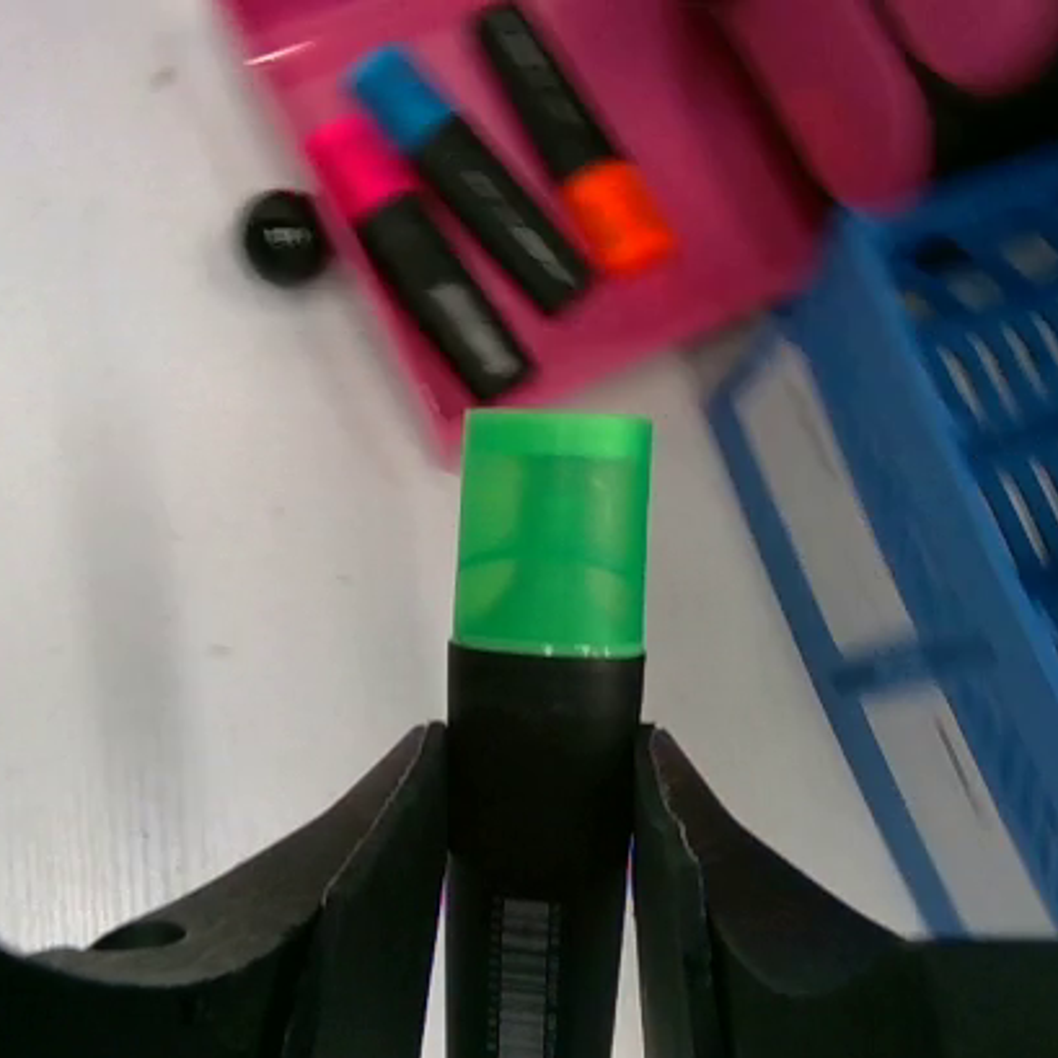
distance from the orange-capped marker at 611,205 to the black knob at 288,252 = 106 mm.
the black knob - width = 24 mm.
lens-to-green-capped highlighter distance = 129 mm.
